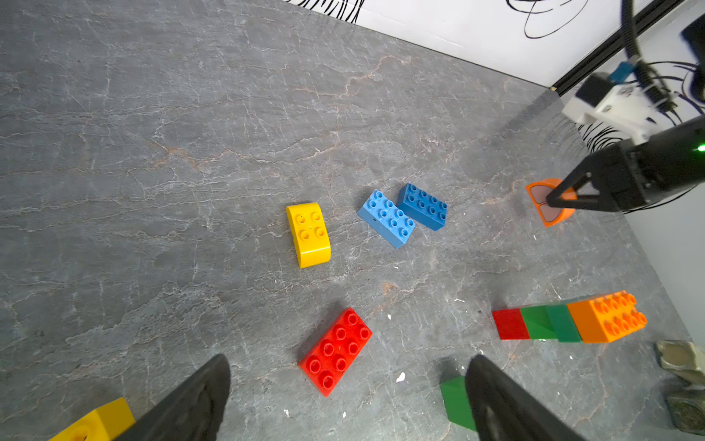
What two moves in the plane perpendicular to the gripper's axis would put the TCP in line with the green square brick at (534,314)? 20.0 centimetres right; 11.3 centimetres down
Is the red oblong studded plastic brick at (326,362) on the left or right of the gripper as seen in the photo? left
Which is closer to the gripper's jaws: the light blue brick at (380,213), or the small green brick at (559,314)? the light blue brick
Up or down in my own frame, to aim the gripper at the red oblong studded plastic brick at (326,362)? down
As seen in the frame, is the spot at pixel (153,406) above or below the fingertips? below
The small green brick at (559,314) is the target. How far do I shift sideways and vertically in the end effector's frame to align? 20.0 centimetres right; 9.0 centimetres down
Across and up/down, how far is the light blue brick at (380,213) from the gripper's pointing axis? 3.5 centimetres right; 2.9 centimetres down
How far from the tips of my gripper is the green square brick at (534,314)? about 26.5 centimetres
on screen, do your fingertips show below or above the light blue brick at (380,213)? below
